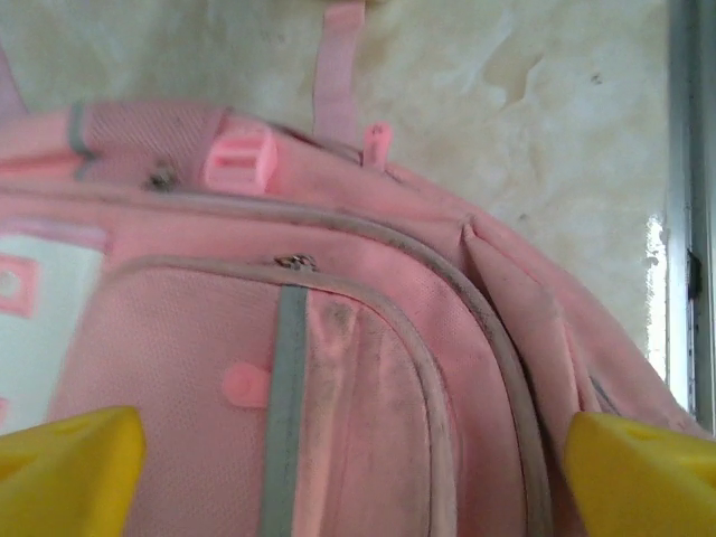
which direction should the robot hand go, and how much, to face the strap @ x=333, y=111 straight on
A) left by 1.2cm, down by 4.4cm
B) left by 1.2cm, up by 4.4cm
B) left by 1.2cm, up by 4.4cm
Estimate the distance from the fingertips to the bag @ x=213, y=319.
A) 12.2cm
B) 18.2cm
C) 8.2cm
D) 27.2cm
C) 8.2cm
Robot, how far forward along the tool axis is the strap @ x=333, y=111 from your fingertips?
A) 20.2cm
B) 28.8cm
A) 20.2cm
